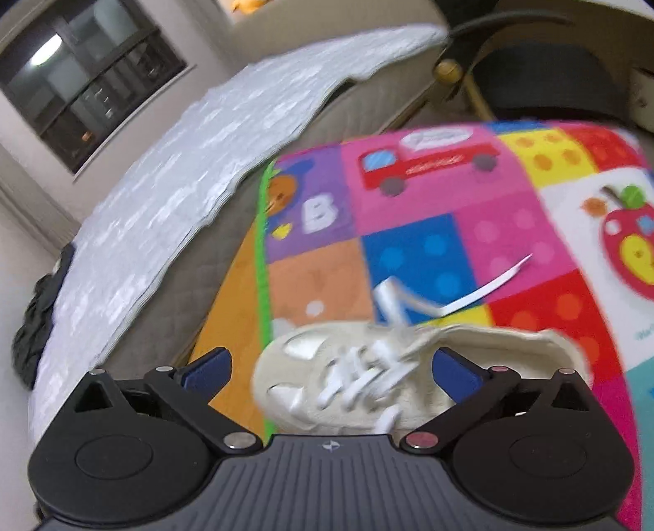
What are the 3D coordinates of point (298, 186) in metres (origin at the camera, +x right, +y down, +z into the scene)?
(-0.034, -0.094, 0.357)

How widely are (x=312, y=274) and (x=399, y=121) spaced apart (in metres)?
0.671

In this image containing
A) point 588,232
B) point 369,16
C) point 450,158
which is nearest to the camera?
point 588,232

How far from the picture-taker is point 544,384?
7.3cm

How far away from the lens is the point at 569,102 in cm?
43.2

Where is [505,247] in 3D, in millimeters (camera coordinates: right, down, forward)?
(156, -18, 240)

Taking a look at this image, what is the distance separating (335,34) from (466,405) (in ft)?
4.897

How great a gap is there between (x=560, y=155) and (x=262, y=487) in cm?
37.4

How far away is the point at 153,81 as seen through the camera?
1994 millimetres

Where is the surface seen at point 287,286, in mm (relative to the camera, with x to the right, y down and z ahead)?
(-39, 21, 302)

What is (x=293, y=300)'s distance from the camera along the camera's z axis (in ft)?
0.965

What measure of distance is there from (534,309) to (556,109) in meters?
0.536

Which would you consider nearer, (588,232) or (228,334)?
(588,232)

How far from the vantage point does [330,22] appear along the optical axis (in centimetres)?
106.1

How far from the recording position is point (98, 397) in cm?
6.8

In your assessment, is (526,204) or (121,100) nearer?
(526,204)

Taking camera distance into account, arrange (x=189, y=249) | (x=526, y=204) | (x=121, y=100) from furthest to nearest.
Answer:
(x=121, y=100), (x=189, y=249), (x=526, y=204)

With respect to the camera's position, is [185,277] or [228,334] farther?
[185,277]

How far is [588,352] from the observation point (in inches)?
6.37

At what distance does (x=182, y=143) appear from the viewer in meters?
1.052

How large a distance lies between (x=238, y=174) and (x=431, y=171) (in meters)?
0.409

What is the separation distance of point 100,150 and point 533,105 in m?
2.706

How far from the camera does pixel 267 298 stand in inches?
11.95
